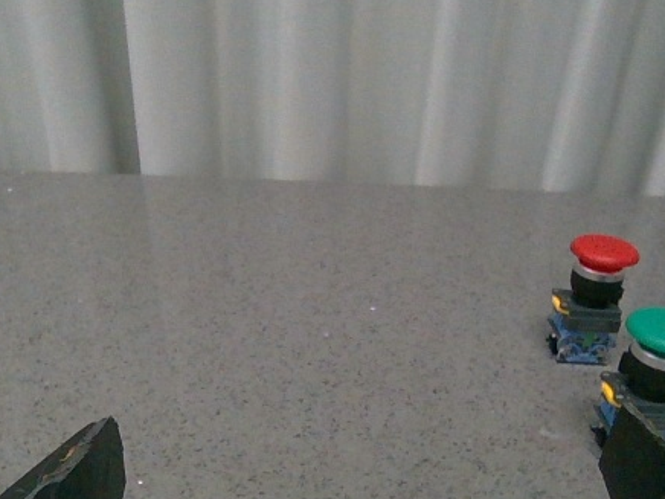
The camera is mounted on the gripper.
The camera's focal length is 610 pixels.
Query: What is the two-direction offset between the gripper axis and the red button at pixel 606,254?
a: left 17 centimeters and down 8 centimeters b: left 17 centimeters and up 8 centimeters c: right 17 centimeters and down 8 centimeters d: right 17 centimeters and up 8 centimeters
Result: c
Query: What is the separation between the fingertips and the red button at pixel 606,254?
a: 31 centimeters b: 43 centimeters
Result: a
